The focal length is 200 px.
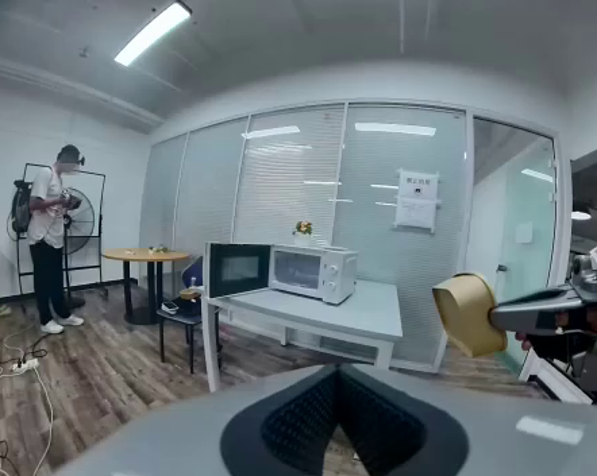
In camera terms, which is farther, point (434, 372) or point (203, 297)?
point (434, 372)

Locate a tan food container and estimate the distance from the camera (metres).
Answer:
(466, 312), 0.176 metres

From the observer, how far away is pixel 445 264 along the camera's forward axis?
1.378 m

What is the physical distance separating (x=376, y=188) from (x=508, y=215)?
49.89 inches

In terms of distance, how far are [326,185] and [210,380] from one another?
5.711 feet

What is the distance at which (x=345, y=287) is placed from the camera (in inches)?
38.66

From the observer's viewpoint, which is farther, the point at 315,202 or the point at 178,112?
the point at 178,112

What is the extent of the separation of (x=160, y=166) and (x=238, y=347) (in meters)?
2.924

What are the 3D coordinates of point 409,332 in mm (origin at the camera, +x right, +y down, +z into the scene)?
(947, 813, 1461)

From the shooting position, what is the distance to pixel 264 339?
198.0 cm

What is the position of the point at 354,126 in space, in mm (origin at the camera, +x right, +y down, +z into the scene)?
(484, -1062, 1767)

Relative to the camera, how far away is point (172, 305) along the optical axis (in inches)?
57.25

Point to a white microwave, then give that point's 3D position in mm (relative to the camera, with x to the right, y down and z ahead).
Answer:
[309,273], at (57, 181, 1047)

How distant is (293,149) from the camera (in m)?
2.008

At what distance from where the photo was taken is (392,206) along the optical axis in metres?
1.582

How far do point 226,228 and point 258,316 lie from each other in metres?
1.621

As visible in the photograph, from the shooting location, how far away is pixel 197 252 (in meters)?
2.492

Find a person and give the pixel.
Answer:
(49, 239)

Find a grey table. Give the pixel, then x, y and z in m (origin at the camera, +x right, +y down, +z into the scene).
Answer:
[355, 318], at (0.225, 0.326, 0.752)

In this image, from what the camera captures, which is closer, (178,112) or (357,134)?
(357,134)

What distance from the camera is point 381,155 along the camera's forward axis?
164.7 centimetres
